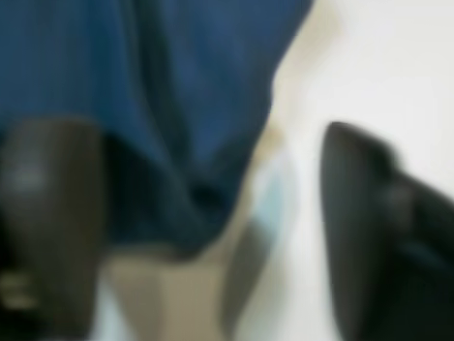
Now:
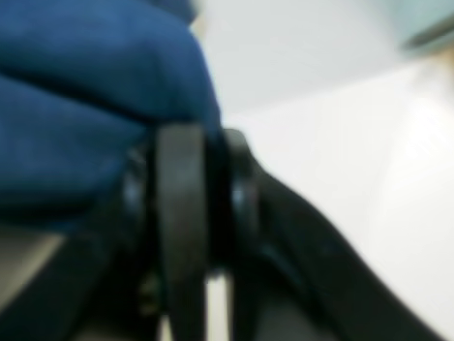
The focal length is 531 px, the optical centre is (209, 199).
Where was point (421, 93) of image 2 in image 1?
out of view
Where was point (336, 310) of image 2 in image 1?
on the gripper
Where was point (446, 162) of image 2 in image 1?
out of view
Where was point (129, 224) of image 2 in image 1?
on the gripper
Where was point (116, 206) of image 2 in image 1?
on the gripper
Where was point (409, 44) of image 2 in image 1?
out of view
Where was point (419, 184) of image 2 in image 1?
out of view
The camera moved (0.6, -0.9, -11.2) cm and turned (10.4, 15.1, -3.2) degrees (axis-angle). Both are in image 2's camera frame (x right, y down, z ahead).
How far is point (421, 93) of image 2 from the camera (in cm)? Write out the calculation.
Same point in image 1: out of view, so can't triangulate
Estimated depth ≈ 31.5 cm
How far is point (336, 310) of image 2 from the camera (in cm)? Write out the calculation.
Same point in image 1: it moves with the camera, so can't triangulate
Estimated depth ≈ 6.9 cm
